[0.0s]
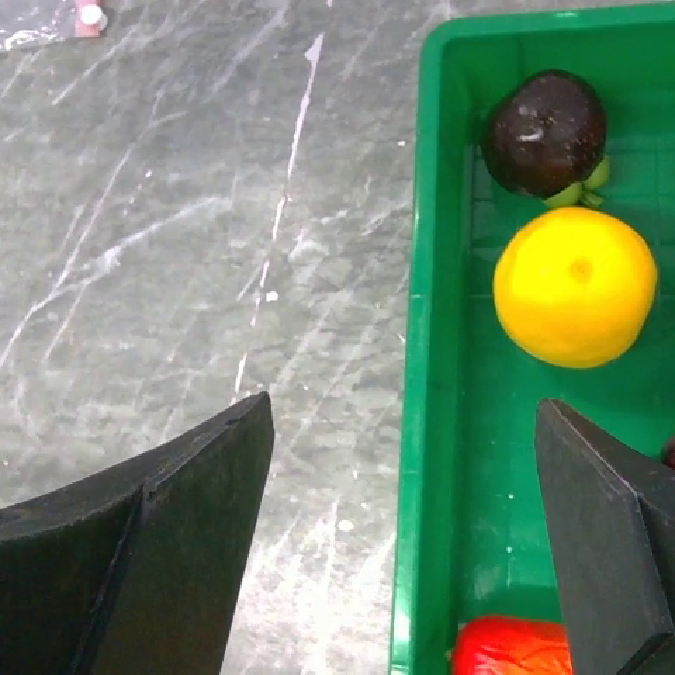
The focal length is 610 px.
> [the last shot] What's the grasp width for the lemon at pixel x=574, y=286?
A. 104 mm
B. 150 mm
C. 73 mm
C
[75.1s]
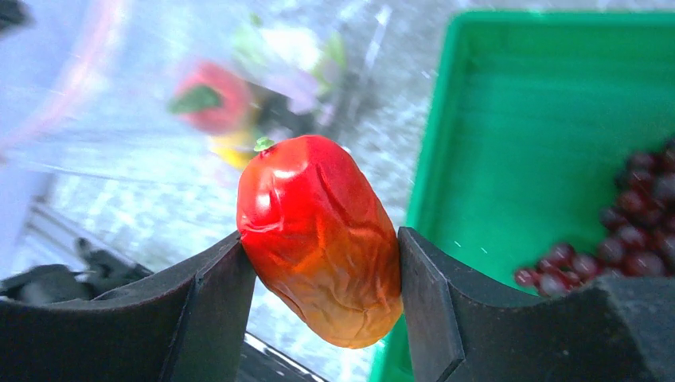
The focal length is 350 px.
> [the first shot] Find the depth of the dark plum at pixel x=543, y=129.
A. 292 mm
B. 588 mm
A
